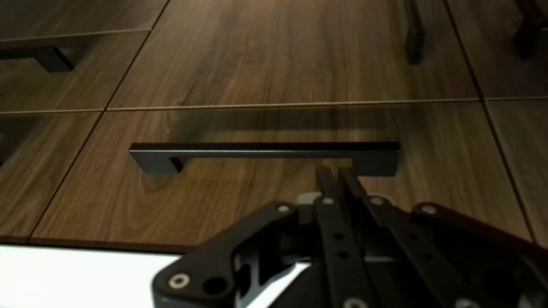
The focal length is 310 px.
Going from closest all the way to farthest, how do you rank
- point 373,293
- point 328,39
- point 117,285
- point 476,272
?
point 373,293
point 476,272
point 117,285
point 328,39

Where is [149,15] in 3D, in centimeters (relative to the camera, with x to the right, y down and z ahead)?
(-19.5, -21.6, 48.5)

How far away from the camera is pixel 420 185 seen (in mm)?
240

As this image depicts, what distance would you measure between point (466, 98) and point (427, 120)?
0.047 meters

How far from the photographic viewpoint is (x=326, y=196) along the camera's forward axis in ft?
0.429

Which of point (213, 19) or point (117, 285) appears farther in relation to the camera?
point (213, 19)

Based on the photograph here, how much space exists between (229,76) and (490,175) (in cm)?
26.9

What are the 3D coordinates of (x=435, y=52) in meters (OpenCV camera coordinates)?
(0.168, -0.109, 0.331)

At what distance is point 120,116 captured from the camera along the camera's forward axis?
34.2 cm

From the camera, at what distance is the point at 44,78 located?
42.2 cm

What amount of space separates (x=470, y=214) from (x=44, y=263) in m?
0.319

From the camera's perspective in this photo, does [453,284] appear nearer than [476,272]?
Yes

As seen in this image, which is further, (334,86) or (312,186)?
(334,86)

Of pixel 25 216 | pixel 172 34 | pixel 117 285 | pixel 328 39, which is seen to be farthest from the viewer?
pixel 172 34

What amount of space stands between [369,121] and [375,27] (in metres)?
0.155

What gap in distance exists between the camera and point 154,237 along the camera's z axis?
0.246 m

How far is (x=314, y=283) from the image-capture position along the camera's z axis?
85mm

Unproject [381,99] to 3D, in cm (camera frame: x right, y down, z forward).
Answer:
(10.1, -5.4, 30.2)

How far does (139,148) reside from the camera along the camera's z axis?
262 millimetres

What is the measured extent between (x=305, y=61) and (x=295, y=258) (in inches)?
10.85

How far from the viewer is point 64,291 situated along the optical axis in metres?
0.228

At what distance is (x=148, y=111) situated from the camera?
0.341 metres

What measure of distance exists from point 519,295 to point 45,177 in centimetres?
36.3
